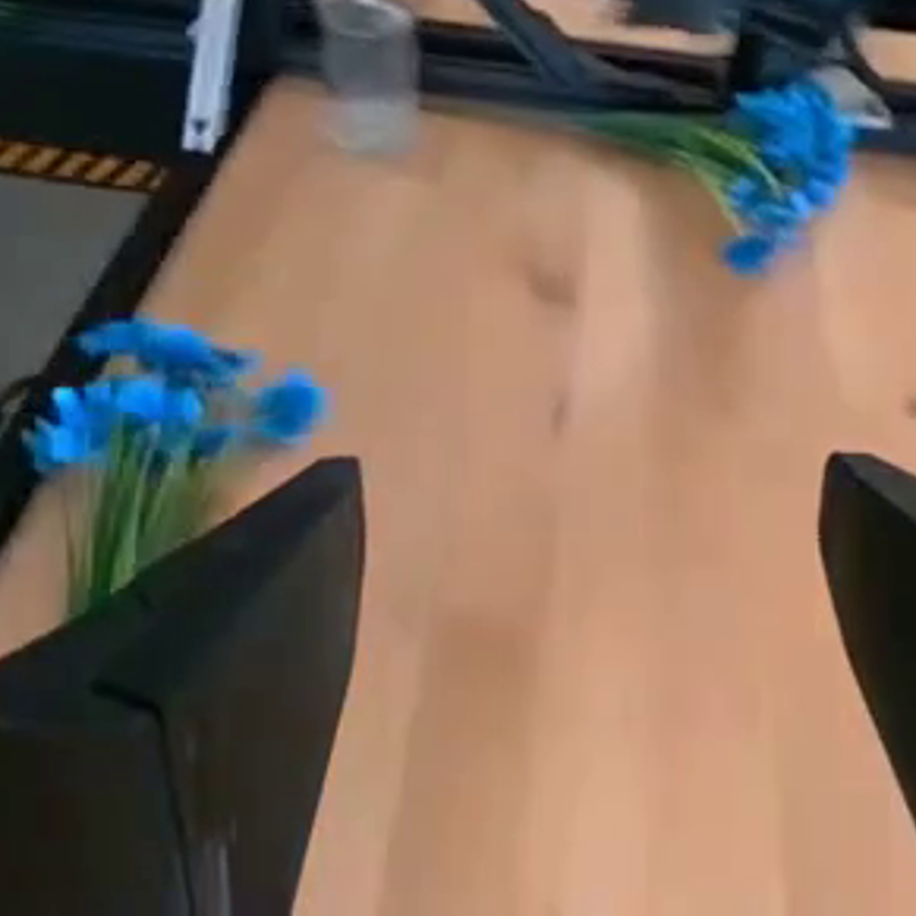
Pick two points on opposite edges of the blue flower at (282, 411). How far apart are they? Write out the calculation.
Physical size ≈ 3.9 cm
Edges: (258, 437), (313, 381)
Apparent size = sqrt((313 - 258)^2 + (437 - 381)^2) = 78 px
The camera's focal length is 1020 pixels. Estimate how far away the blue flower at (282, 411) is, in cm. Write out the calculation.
Depth = focal length * physical size / apparent size = 1020 * 3.9 / 78 = 51.0 cm
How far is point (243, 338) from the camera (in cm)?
55.5
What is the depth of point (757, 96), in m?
0.685
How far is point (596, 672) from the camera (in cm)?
42.1
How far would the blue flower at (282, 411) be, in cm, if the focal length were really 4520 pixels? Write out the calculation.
Depth = focal length * physical size / apparent size = 4520 * 3.9 / 78 = 226.0 cm
